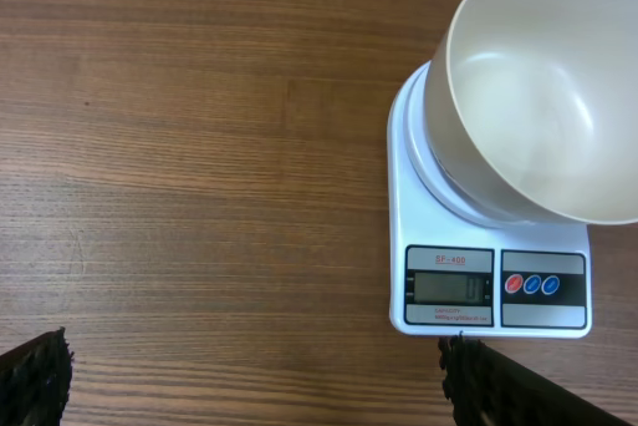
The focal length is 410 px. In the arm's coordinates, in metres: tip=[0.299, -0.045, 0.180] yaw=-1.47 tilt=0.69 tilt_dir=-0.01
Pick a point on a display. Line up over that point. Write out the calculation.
Display: at (442, 288)
Where the gripper would land: (239, 324)
Error right in the picture ≈ 0.141 m
Error up in the picture ≈ 0.026 m
Picture right, in the arm's axes = (cos(yaw), sin(yaw)) = (cos(-1.47), sin(-1.47)) = (0.101, -0.995)
Picture up, in the arm's axes = (-sin(yaw), cos(yaw)) = (0.995, 0.101)
Move = error right * picture right + error up * picture up = 0.141 * (0.101, -0.995) + 0.026 * (0.995, 0.101) = (0.040, -0.138) m
New position = tip + move = (0.299, -0.045) + (0.040, -0.138) = (0.339, -0.183) m
Distance to move = sqrt(0.040^2 + (-0.138)^2) = 0.144 m
Already lined up (within 0.02 m)? 0.144 >= 0.02, so no
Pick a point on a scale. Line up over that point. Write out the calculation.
Scale: at (491, 269)
Where the gripper would land: (239, 324)
Error right in the picture ≈ 0.179 m
Error up in the picture ≈ 0.040 m
Picture right, in the arm's axes = (cos(yaw), sin(yaw)) = (cos(-1.47), sin(-1.47)) = (0.101, -0.995)
Picture up, in the arm's axes = (-sin(yaw), cos(yaw)) = (0.995, 0.101)
Move = error right * picture right + error up * picture up = 0.179 * (0.101, -0.995) + 0.040 * (0.995, 0.101) = (0.058, -0.174) m
New position = tip + move = (0.299, -0.045) + (0.058, -0.174) = (0.357, -0.219) m
Distance to move = sqrt(0.058^2 + (-0.174)^2) = 0.183 m
Already lined up (within 0.02 m)? 0.183 >= 0.02, so no
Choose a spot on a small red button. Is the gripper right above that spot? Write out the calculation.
Small red button: at (513, 283)
Where the gripper would land: (239, 324)
Error right in the picture ≈ 0.196 m
Error up in the picture ≈ 0.030 m
Picture right, in the arm's axes = (cos(yaw), sin(yaw)) = (cos(-1.47), sin(-1.47)) = (0.101, -0.995)
Picture up, in the arm's axes = (-sin(yaw), cos(yaw)) = (0.995, 0.101)
Move = error right * picture right + error up * picture up = 0.196 * (0.101, -0.995) + 0.030 * (0.995, 0.101) = (0.050, -0.192) m
New position = tip + move = (0.299, -0.045) + (0.050, -0.192) = (0.349, -0.237) m
Distance to move = sqrt(0.050^2 + (-0.192)^2) = 0.198 m
Lined up (within 0.02 m)? 0.198 >= 0.02, so no
